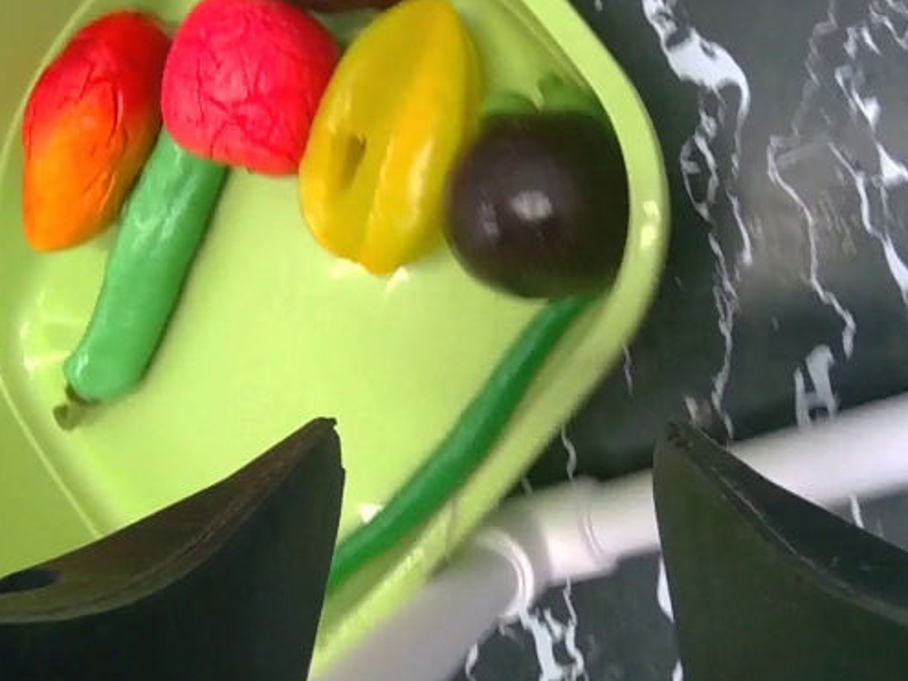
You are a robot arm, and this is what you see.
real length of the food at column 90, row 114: 9.9cm
